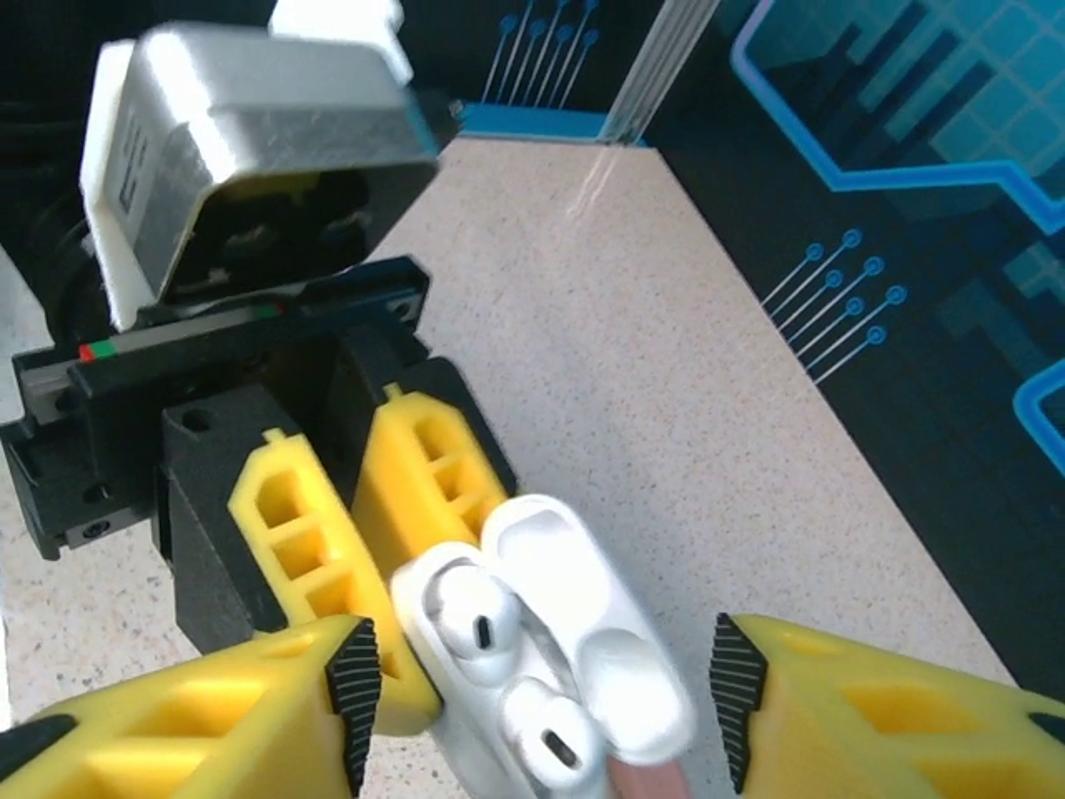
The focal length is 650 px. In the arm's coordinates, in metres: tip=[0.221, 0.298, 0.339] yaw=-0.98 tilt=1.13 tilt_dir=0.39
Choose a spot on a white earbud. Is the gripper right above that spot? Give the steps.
White earbud: pixel (549, 731)
Where the gripper would land: (468, 701)
Offset right in the picture ≈ 0.015 m
Offset up in the picture ≈ -0.004 m
Picture right, in the arm's axes = (cos(yaw), sin(yaw)) = (cos(-0.98), sin(-0.98)) = (0.557, -0.830)
Picture up, in the arm's axes = (-sin(yaw), cos(yaw)) = (0.830, 0.557)
Move = offset right × picture right + offset up × picture up = 0.015 × (0.557, -0.830) + (-0.004) × (0.830, 0.557) = (0.005, -0.015) m
Target = tip + move = (0.221, 0.298) + (0.005, -0.015) = (0.226, 0.283) m
Distance to move = √(0.005² + (-0.015)²) = 0.016 m
Lined up (within 0.02 m)? 0.016 < 0.02, so yes
